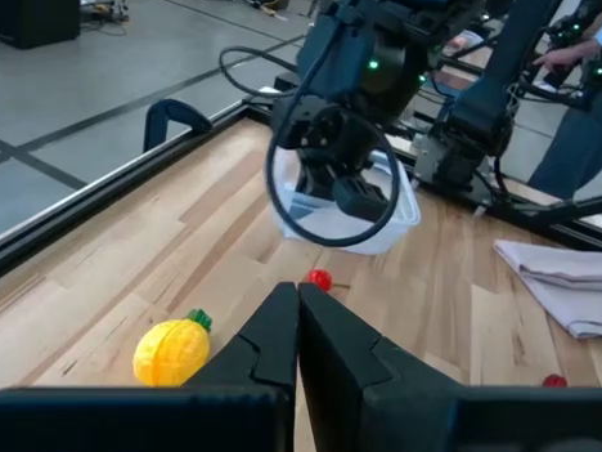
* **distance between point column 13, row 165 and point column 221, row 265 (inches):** 80
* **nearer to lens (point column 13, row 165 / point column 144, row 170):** point column 144, row 170
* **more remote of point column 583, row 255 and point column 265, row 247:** point column 583, row 255
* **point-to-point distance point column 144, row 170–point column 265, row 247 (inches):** 7
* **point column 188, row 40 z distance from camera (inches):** 170
